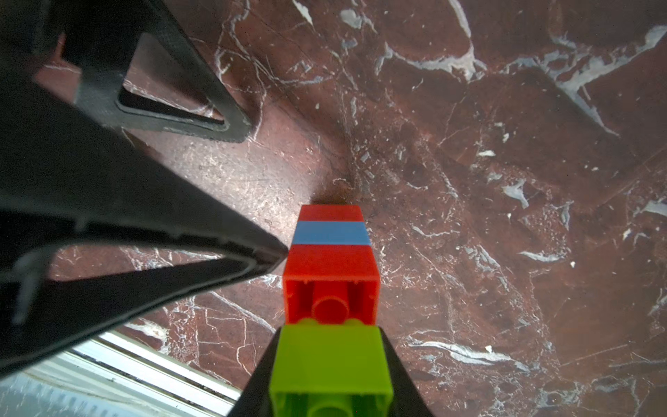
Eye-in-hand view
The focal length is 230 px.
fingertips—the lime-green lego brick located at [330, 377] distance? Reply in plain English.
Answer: It's 34 millimeters.
